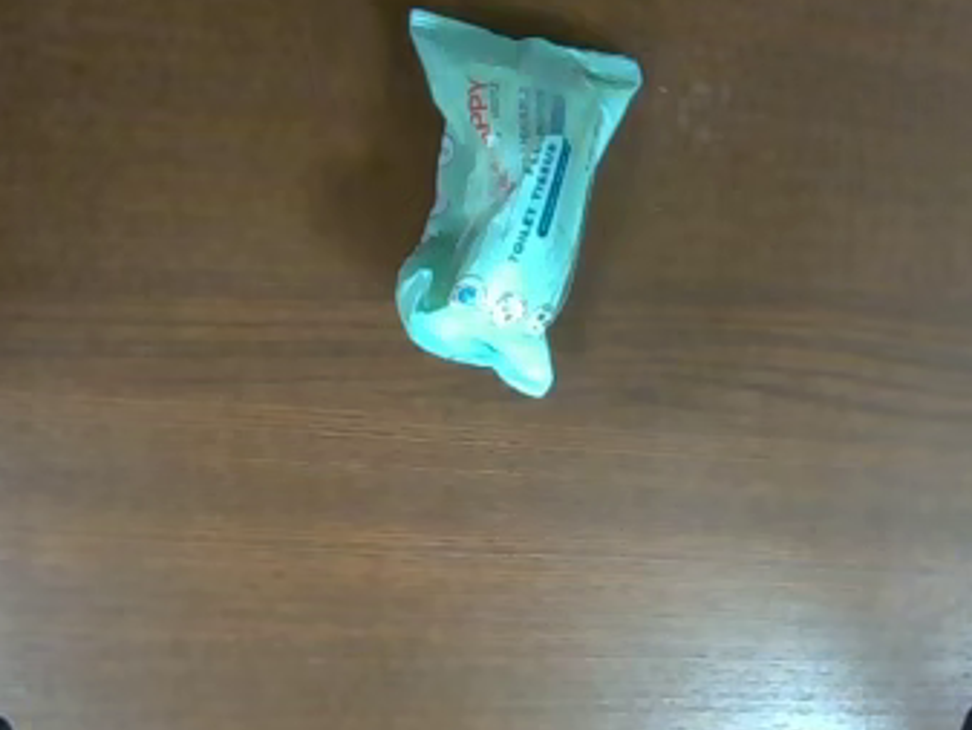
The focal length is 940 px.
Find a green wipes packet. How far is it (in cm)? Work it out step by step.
Position in the image: (535, 96)
Edges: (453, 359), (526, 42)
Apparent span = sqrt((526 - 453)^2 + (359 - 42)^2) = 325 px
Real span: about 11.2 cm
Depth = focal length * real span / apparent span = 940 * 11.2 / 325 = 32.4 cm
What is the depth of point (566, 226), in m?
0.319
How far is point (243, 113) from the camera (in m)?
0.339
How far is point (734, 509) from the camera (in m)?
0.390
